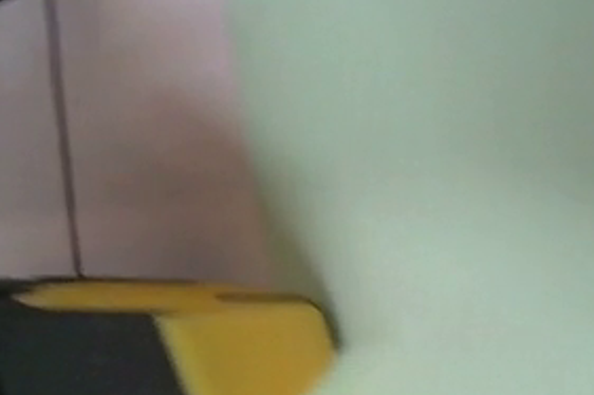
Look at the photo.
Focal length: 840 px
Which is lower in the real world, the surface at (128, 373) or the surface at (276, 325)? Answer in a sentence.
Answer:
The surface at (276, 325) is lower.
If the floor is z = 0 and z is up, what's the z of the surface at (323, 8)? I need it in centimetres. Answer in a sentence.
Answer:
It's 0.0 centimeters up.
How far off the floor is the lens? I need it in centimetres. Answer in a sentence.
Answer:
The camera is at 12.7 centimeters.
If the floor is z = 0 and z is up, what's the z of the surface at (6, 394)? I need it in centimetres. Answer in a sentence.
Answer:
It's 6.6 centimeters up.
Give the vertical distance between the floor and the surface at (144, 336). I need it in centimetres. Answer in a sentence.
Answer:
It's 4.7 centimeters up.
